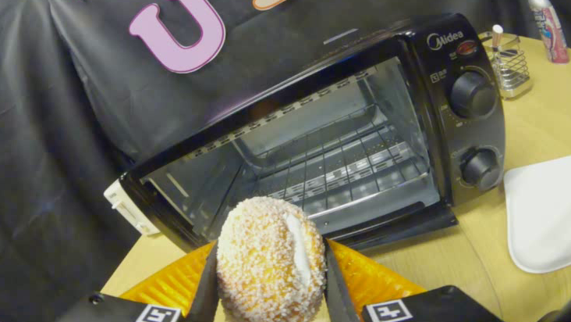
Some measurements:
| shallower of the spot at (x=252, y=184) and the spot at (x=378, y=149) | The spot at (x=378, y=149). |
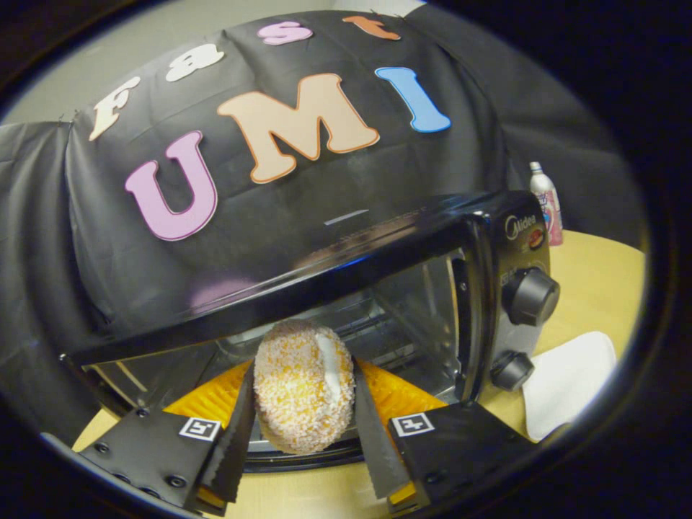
| shallower of the spot at (x=200, y=114) and the spot at (x=191, y=375) | The spot at (x=191, y=375). |
